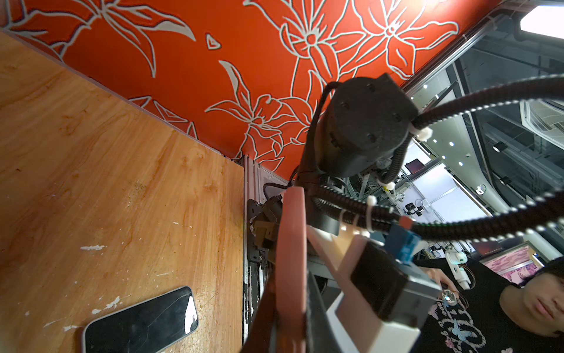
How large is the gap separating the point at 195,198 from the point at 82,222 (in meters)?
0.216

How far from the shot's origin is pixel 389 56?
65.2cm

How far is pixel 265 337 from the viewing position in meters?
0.061

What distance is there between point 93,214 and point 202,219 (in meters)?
0.202

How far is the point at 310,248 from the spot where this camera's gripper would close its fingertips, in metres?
0.074

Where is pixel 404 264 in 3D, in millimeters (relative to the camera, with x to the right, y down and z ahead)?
(65, 48, 109)

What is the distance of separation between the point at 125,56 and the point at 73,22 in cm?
10.8

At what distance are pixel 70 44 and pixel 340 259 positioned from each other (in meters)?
0.789

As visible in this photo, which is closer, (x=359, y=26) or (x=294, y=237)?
(x=294, y=237)

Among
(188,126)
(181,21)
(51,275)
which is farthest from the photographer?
(188,126)

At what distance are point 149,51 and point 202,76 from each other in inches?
5.52

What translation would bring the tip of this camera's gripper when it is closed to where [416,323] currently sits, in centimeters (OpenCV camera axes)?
(6.6, 2.1, 0.5)

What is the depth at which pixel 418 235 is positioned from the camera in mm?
112

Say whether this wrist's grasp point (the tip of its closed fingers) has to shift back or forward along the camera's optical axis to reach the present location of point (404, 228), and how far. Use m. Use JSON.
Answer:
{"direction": "forward", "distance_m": 0.019}

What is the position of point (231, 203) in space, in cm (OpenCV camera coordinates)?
(-16.9, 9.5, 60.1)

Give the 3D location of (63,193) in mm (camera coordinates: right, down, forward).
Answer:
(-379, 38, 336)

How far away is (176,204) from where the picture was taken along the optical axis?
475mm

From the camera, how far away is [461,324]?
2.262 feet

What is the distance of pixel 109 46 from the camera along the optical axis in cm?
52.5

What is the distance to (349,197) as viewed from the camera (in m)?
0.142

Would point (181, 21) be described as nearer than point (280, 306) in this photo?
No

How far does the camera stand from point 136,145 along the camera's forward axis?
0.486 m

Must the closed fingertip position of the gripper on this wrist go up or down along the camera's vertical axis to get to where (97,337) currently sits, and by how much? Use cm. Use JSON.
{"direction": "down", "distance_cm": 15.9}

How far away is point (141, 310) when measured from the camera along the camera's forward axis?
0.314 m

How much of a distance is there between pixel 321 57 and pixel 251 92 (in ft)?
0.812

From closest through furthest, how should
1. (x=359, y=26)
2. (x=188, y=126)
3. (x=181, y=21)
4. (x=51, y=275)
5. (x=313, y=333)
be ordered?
(x=313, y=333) < (x=51, y=275) < (x=181, y=21) < (x=359, y=26) < (x=188, y=126)
